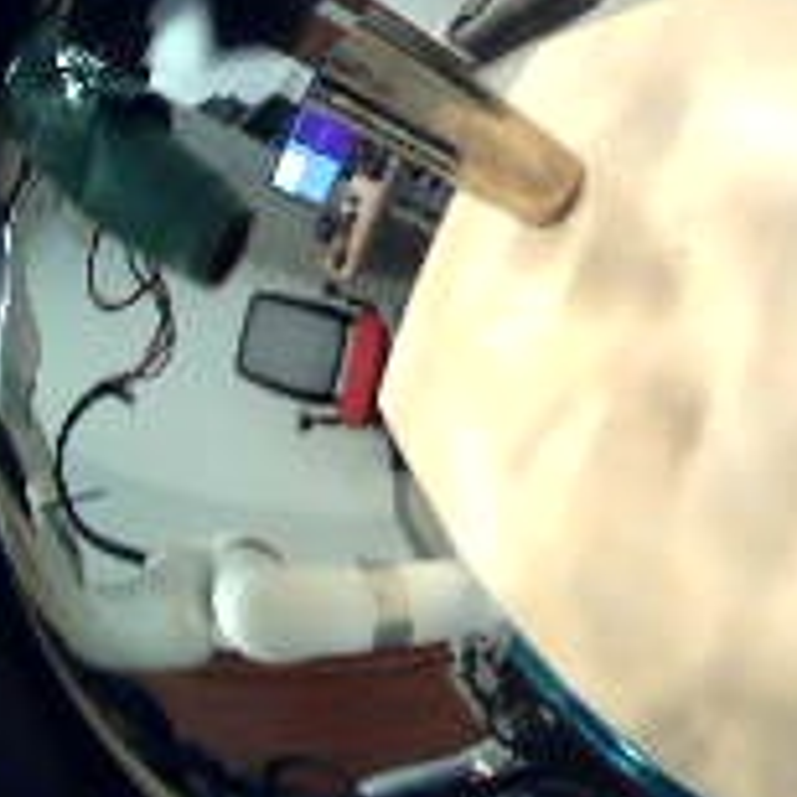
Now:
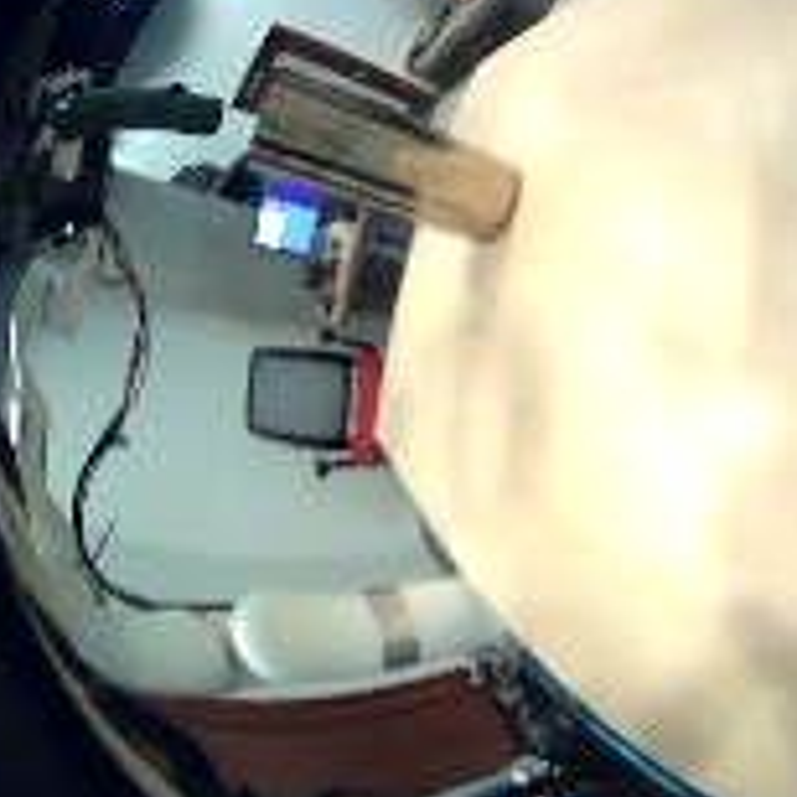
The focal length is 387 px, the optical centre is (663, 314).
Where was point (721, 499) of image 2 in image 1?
[776, 518]
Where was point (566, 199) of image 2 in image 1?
[635, 199]
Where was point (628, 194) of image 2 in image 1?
[707, 206]
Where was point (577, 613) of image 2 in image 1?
[596, 614]
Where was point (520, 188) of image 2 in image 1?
[582, 178]
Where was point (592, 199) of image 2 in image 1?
[665, 204]
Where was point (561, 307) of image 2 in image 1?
[620, 307]
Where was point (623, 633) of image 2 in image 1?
[646, 639]
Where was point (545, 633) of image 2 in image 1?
[555, 631]
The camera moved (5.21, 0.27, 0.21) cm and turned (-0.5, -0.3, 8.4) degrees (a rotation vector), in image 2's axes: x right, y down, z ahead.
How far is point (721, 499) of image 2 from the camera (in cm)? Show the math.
Match in image 1: (776, 518)
Lens distortion: too large to triangulate
Depth ≈ 20.9 cm
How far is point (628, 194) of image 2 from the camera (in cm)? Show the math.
Match in image 1: (707, 206)
Lens distortion: small
Without the rotation = (707, 206) rotated by (0.5, 0.3, -8.4) degrees = (693, 197)
Disparity in x = 693 − 628 = 65 px
Pixels from centre = 693 − 663 = 30 px
Depth = (focal length × move right − pixels from centre × move ahead) ÷ disparity = (387 × 5.21 − 30 × 0.21) ÷ 65 = (2016.27 − 6.3) ÷ 65 = 2009.97 ÷ 65 = 30.9 cm
